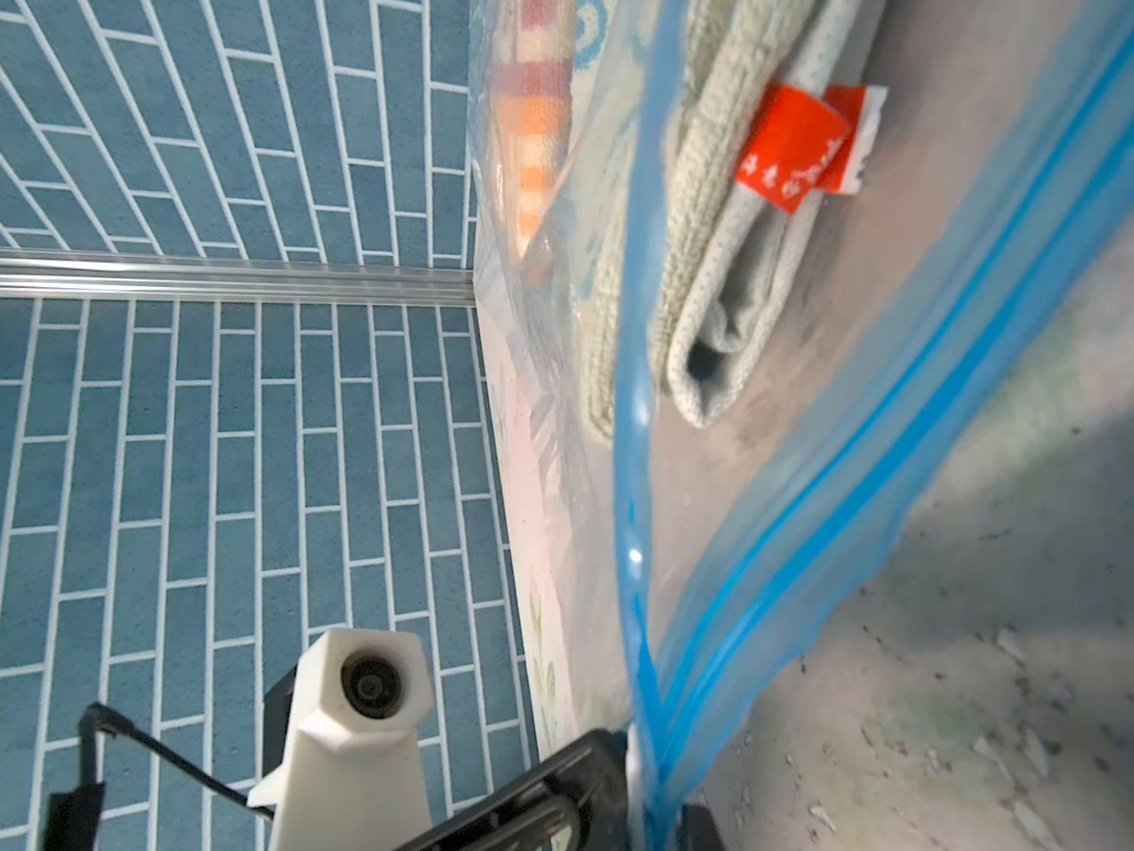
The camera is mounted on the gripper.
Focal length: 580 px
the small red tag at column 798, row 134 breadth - 14 millimetres
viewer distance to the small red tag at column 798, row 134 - 95 millimetres
